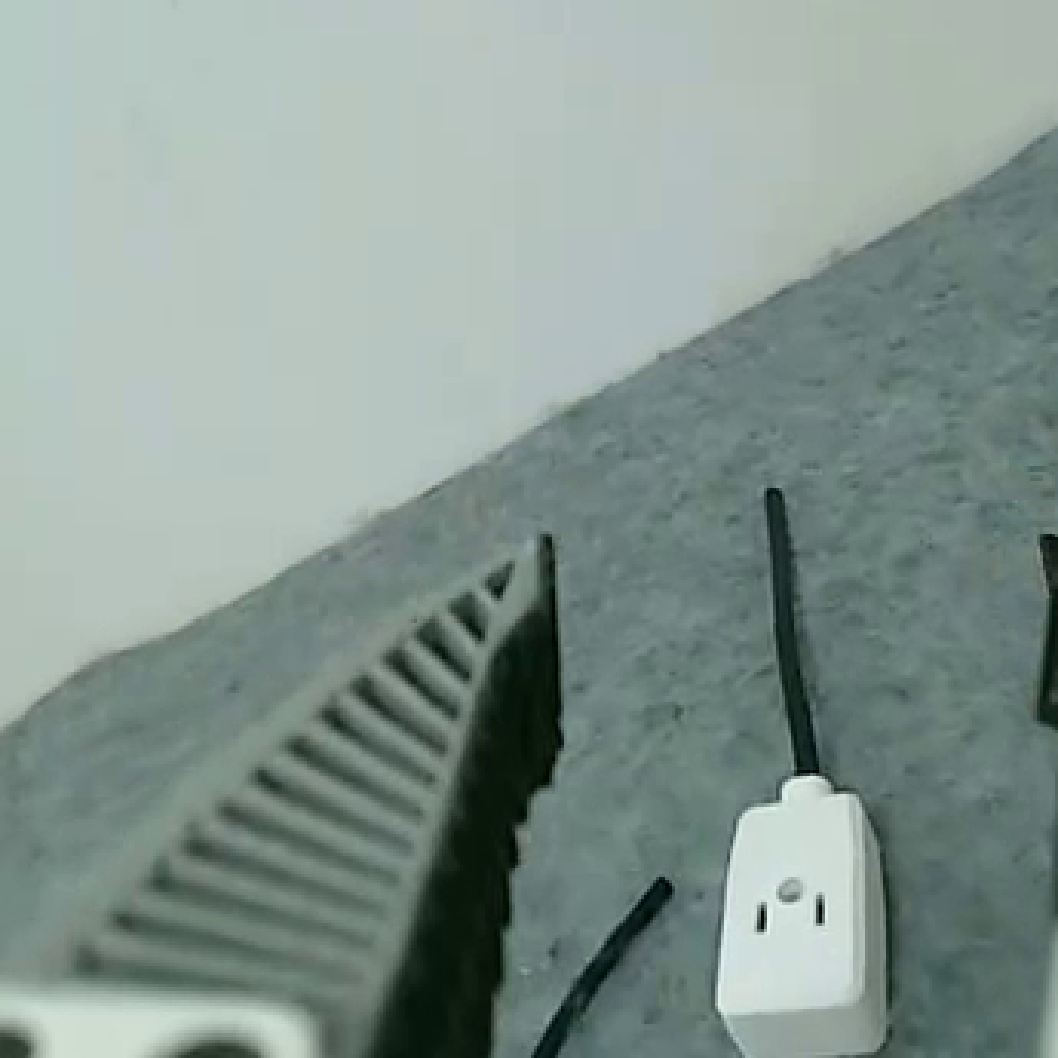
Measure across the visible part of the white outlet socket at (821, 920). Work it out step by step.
Actual size: about 3.2 cm
Edge pixels: (722, 920), (884, 920)
Apparent size = 884 - 722 = 162 px
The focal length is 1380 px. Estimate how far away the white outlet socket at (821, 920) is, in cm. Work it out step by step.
Depth = focal length * actual size / apparent size = 1380 * 3.2 / 162 = 27.3 cm
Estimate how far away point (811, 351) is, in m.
0.488
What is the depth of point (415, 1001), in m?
0.079
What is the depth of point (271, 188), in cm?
45.8
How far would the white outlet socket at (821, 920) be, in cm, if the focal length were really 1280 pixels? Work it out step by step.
Depth = focal length * actual size / apparent size = 1280 * 3.2 / 162 = 25.3 cm
